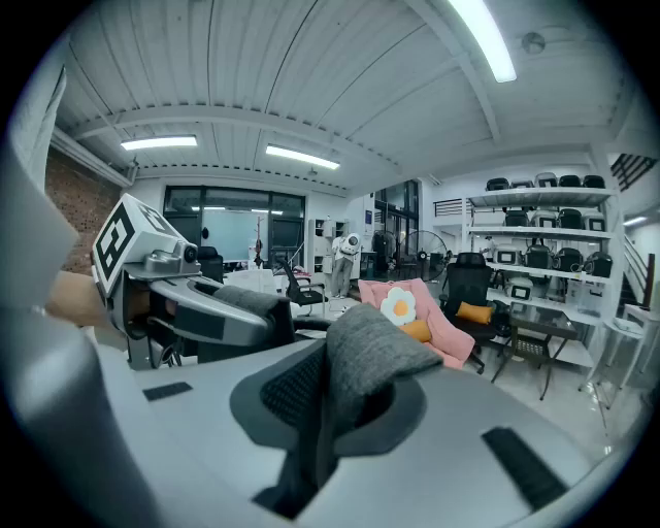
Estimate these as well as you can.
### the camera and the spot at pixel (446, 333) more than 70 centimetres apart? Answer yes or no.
Yes.

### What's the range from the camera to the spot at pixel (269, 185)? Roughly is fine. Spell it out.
Three hundred fifty-five centimetres.

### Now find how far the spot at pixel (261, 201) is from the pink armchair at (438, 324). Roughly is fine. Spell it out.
Four hundred thirty-four centimetres.

